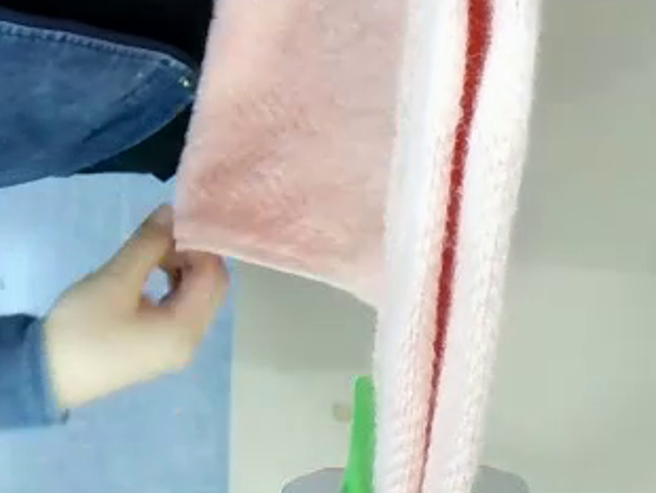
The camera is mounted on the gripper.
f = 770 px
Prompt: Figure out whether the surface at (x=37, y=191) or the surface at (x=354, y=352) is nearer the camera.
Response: surface at (x=354, y=352)

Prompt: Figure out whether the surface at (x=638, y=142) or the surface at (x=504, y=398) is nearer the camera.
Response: surface at (x=638, y=142)

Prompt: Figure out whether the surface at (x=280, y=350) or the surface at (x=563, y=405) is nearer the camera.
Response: surface at (x=563, y=405)

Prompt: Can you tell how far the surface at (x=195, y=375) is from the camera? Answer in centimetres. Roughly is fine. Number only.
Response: 178

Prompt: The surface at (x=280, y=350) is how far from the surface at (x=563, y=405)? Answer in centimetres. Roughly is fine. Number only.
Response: 22

